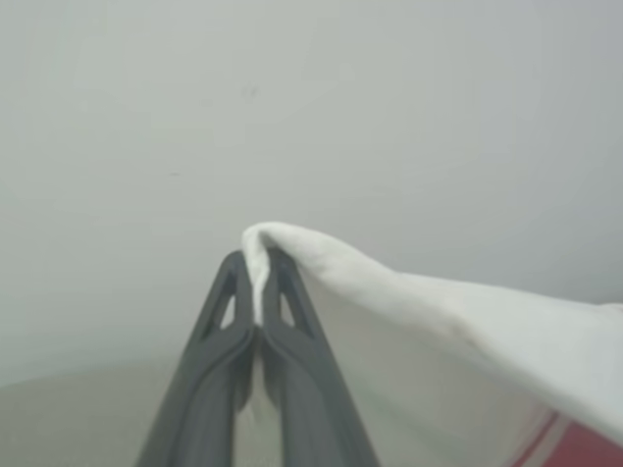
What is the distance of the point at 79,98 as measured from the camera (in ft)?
1.844

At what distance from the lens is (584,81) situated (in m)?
0.658

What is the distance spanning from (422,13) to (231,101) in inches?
10.24

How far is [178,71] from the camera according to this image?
0.571m

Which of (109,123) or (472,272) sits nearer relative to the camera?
(109,123)

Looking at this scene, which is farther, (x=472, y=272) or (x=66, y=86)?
(x=472, y=272)

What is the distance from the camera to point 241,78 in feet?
1.924

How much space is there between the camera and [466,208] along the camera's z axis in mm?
688

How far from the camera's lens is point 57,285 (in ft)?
2.076

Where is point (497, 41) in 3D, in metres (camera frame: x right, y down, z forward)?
(0.236, -0.245, 0.622)

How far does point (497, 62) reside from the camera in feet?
2.070

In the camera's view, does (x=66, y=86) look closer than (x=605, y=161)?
Yes

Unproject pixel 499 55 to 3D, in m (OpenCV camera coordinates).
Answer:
(0.241, -0.230, 0.628)

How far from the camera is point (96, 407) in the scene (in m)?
0.455

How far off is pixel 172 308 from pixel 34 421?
0.813 ft

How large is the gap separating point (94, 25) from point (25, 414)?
43.8cm

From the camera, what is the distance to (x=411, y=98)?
627 mm

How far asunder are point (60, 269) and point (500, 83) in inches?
25.09

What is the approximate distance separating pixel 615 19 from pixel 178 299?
693 millimetres

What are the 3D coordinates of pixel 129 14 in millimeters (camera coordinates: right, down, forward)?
(-214, -259, 543)

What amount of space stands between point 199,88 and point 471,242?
0.433 metres
